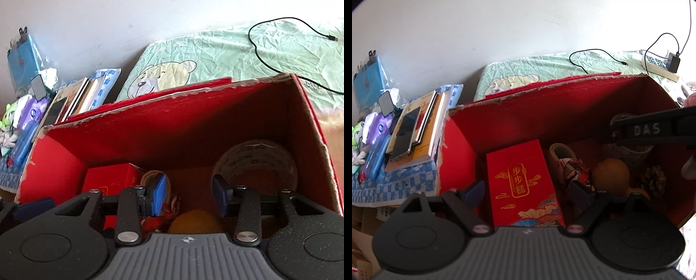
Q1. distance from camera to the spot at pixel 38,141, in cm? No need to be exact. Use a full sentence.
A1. In this image, the depth of the spot at pixel 38,141 is roughly 22 centimeters.

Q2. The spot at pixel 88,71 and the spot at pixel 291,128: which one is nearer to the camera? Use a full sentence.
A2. Between the spot at pixel 88,71 and the spot at pixel 291,128, the one more in the foreground is the spot at pixel 291,128.

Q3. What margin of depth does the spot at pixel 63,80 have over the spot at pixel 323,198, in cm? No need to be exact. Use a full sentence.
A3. Along the optical axis, the spot at pixel 63,80 lies beyond the spot at pixel 323,198 by 59 centimeters.

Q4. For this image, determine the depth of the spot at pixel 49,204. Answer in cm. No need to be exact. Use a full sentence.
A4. In this image, the depth of the spot at pixel 49,204 is roughly 19 centimeters.

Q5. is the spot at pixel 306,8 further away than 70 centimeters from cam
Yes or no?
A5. No.

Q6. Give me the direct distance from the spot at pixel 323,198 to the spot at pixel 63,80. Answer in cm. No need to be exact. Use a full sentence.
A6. The estimated distance from the spot at pixel 63,80 to the spot at pixel 323,198 is 83 centimeters.

